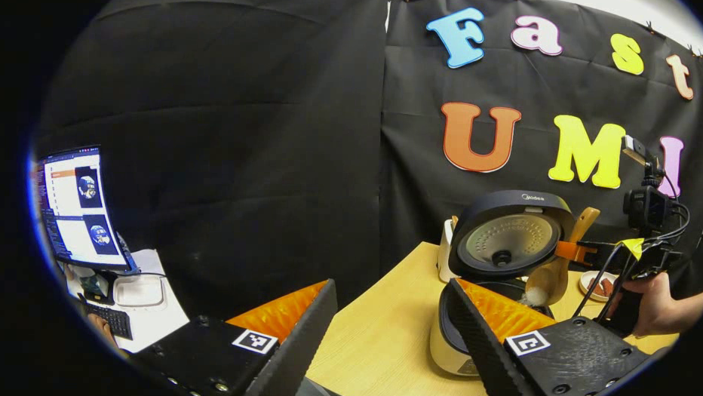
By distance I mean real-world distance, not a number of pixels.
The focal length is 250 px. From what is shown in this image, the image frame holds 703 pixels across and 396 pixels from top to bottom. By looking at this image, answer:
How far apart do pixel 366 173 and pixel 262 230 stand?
482 mm

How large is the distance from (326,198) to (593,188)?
1.001 meters

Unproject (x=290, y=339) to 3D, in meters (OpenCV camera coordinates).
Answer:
(-0.029, 0.066, 0.082)

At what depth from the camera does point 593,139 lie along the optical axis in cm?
50.8

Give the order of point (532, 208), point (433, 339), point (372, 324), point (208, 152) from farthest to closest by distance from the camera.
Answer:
point (208, 152)
point (372, 324)
point (433, 339)
point (532, 208)

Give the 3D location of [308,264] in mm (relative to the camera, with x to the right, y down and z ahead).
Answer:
(-167, 281, 868)

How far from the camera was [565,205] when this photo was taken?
0.822ft

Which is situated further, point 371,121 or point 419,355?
point 371,121

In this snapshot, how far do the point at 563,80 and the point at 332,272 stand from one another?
4.153 ft

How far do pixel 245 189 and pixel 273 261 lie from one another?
0.288m

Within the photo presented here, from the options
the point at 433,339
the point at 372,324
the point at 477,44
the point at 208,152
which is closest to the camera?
the point at 433,339

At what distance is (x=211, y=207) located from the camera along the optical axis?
598 mm

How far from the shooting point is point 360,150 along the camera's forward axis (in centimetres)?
91.7

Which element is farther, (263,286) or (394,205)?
(394,205)

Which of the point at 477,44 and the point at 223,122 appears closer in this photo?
the point at 223,122

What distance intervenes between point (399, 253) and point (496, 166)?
0.602 metres

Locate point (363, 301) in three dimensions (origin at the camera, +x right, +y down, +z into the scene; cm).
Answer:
(1.8, 27.5, 51.9)

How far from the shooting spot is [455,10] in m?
0.671

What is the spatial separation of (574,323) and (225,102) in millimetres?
735

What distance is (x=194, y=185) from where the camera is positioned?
21.54 inches

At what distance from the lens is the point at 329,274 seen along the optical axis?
94.3cm

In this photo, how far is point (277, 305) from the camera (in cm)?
11.2

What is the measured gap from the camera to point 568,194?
605mm
